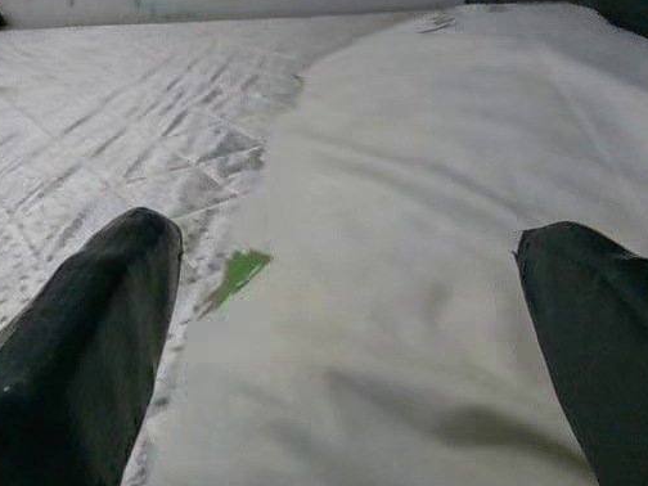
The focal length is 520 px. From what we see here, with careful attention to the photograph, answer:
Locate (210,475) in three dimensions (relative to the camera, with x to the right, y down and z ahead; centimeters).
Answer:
(-3.6, 7.4, 17.1)

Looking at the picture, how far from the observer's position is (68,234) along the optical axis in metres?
0.480

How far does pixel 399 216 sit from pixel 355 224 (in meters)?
0.018

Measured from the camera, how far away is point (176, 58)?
3.384ft

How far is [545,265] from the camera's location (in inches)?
3.79

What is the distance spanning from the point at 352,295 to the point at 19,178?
54.5 centimetres

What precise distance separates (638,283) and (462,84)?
0.777 ft

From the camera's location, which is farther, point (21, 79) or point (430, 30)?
point (21, 79)

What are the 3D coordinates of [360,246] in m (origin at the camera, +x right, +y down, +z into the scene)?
(0.014, 0.001, 0.202)

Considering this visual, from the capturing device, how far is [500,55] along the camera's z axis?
0.305 meters

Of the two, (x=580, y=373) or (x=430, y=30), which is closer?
(x=580, y=373)

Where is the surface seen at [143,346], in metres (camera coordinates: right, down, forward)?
(-0.028, 0.016, 0.081)

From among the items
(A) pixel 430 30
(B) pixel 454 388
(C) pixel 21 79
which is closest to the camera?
(B) pixel 454 388

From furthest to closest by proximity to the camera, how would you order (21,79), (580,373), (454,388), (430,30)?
(21,79) → (430,30) → (454,388) → (580,373)

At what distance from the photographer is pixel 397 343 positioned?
0.536ft

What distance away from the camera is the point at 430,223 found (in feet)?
0.669

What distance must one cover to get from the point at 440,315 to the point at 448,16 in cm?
31.3

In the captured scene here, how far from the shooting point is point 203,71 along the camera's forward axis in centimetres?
93.2

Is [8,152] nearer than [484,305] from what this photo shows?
No

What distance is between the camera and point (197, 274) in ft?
1.399

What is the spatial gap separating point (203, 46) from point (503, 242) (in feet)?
3.517

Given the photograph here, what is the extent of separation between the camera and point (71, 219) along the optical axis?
505 millimetres

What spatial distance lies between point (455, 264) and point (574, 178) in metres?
0.061
